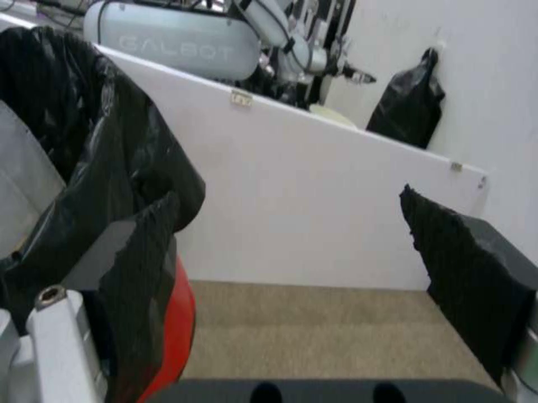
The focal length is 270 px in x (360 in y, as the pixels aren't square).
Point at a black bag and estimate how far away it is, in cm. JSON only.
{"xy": [406, 115], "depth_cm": 115.3}
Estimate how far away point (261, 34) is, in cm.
75.2
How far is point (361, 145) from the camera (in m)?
0.692
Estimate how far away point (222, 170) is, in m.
0.615
